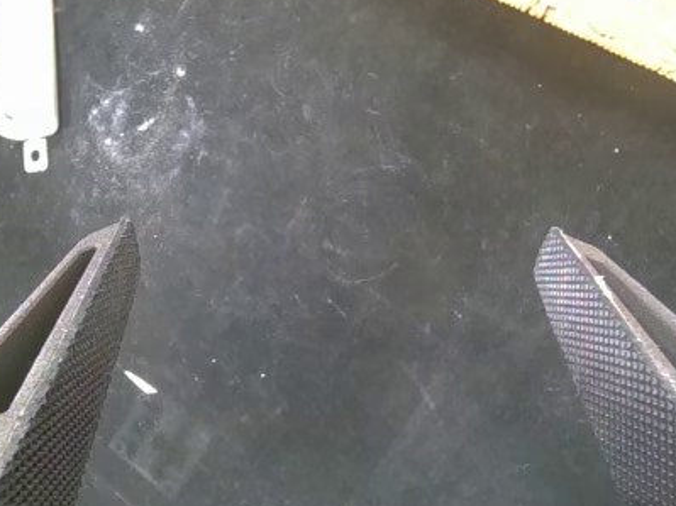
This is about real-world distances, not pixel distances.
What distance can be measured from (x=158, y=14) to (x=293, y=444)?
25.4 centimetres

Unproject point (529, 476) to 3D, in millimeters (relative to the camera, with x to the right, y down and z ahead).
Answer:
(91, 107, 266)

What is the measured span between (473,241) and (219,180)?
139 mm

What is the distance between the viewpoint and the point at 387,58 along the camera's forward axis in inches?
11.34

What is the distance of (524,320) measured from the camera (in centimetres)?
27.0

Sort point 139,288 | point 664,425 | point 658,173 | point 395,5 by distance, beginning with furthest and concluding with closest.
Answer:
point 139,288 → point 395,5 → point 658,173 → point 664,425

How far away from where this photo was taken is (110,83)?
1.046 feet

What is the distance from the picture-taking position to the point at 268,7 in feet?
0.99

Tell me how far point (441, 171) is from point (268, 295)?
11.0 centimetres

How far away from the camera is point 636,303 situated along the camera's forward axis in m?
0.10

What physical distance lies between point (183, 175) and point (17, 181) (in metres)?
0.11

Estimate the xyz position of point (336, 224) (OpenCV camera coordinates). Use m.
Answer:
(-0.001, -0.015, 0.289)

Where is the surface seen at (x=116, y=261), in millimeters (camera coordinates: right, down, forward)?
(-47, 2, 114)

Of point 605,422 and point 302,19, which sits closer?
point 605,422

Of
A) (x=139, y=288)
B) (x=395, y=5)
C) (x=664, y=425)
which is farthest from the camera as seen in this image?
(x=139, y=288)

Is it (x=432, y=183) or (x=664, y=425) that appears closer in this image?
(x=664, y=425)

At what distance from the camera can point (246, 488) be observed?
11.52 inches

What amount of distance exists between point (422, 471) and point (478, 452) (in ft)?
0.10

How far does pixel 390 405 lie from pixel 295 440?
0.06 m

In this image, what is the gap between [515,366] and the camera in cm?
26.9

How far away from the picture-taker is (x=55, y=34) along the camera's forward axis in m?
0.33

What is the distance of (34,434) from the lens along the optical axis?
76 mm

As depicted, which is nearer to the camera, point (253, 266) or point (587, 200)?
point (587, 200)
